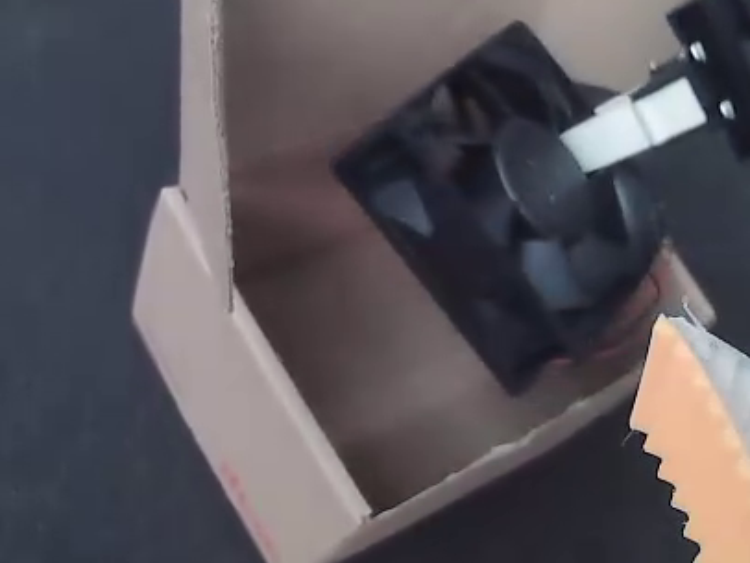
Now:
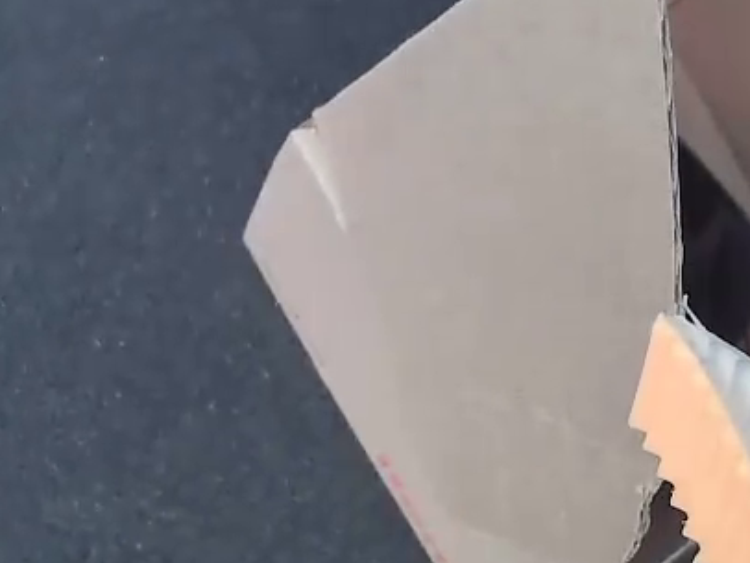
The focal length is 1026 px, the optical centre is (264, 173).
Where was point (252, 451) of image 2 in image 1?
[130, 466]
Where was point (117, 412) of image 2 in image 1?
[31, 429]
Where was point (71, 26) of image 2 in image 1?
[18, 169]
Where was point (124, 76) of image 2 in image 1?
[54, 206]
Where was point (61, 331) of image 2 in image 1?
out of view
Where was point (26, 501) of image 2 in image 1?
out of view
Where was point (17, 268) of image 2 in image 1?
out of view
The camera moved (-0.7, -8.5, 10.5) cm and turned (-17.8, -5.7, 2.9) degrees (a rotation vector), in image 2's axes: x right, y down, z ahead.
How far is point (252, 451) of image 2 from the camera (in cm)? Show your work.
Same point in image 1: (130, 466)
Lens distortion: too large to triangulate
Depth by eye ≈ 27.8 cm
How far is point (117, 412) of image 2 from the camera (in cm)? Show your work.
Same point in image 1: (31, 429)
Lens distortion: too large to triangulate
Depth by eye ≈ 27.7 cm
